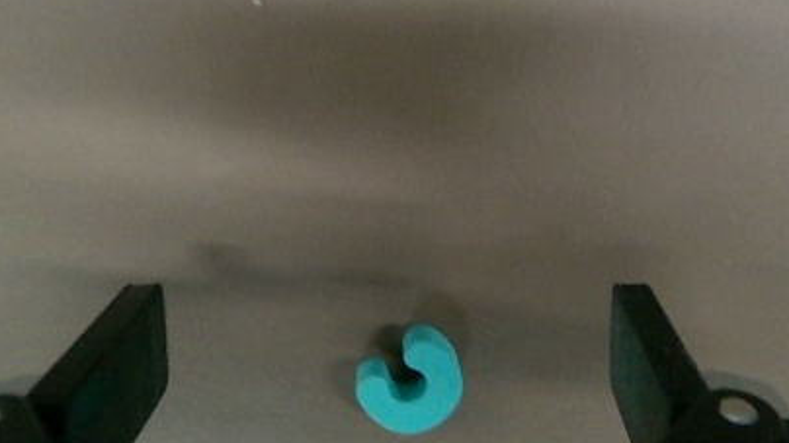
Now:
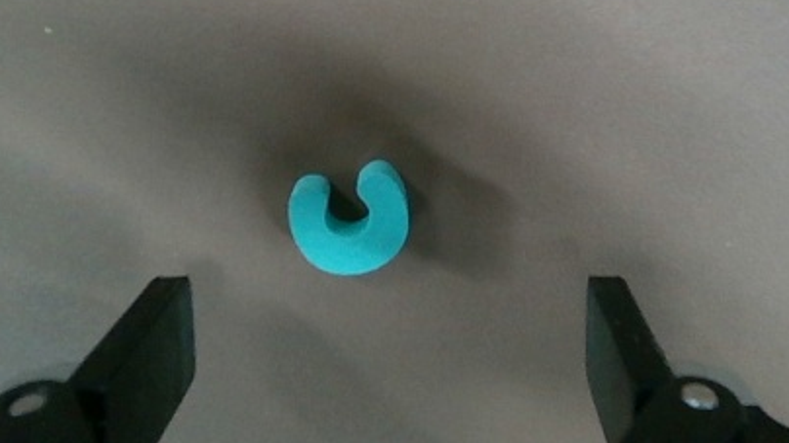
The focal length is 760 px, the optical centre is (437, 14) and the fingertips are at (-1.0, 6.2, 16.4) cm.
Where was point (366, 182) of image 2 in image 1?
[412, 353]
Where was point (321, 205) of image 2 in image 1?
[383, 385]
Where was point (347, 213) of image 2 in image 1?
[408, 377]
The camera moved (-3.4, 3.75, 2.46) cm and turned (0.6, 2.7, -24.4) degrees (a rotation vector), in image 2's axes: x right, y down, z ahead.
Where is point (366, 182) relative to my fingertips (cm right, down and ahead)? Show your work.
In image 1: (412, 353)
Lens distortion: small
Without the rotation = (412, 353) rotated by (-0.6, -2.7, 24.4) degrees = (236, 316)
Disparity in y = 316 - 182 = 134 px
Pixels from centre = 316 - 14 = 302 px
Depth = (focal length · move down - pixels from centre · move ahead) / disparity = (760 · 3.75 - 302 · 2.46) / 134 = (2850 - 742.92) / 134 = 2107.08 / 134 = 15.7 cm
Right of the camera = (x - centre x) · depth / focal length = (366 - 437) · 15.7 / 760 = -1.5 cm
Down from the camera = (y - centre y) · depth / focal length = (182 - 14) · 15.7 / 760 = 3.5 cm
From the fingertips = (right, down, depth) - fingertips = (-1.5, 3.5, 15.7) - (-1.0, 6.2, 16.4) = (-0.5, -2.7, -0.7) cm
Between the fingers? no
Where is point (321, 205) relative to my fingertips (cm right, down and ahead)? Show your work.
In image 1: (383, 385)
Lens distortion: small
Without the rotation = (383, 385) rotated by (-0.6, -2.7, 24.4) degrees = (195, 334)
Disparity in y = 334 - 205 = 129 px
Pixels from centre = 334 - 14 = 320 px
Depth = (focal length · move down - pixels from centre · move ahead) / disparity = (760 · 3.75 - 320 · 2.46) / 129 = (2850 - 787.2) / 129 = 2062.8 / 129 = 16.0 cm
Right of the camera = (x - centre x) · depth / focal length = (321 - 437) · 16.0 / 760 = -2.4 cm
Down from the camera = (y - centre y) · depth / focal length = (205 - 14) · 16.0 / 760 = 4.0 cm
From the fingertips = (right, down, depth) - fingertips = (-2.4, 4.0, 16.0) - (-1.0, 6.2, 16.4) = (-1.4, -2.2, -0.4) cm
Between the fingers? no
